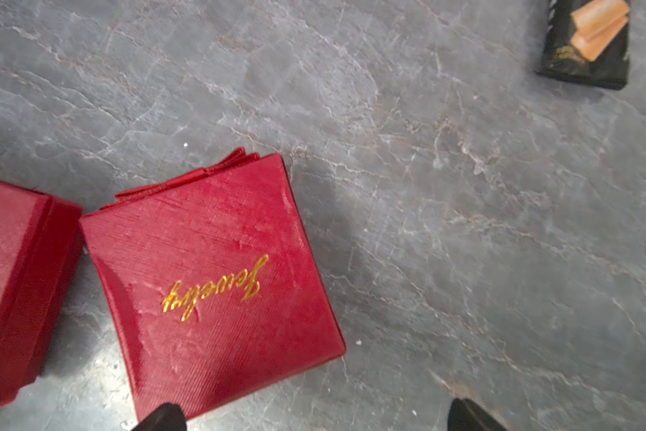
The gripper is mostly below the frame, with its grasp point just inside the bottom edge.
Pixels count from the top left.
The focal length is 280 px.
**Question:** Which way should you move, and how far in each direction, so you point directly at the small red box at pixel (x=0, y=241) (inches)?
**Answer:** left by 4.8 inches; up by 1.7 inches

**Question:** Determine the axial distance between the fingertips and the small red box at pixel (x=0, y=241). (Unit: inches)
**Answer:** 1.4 inches

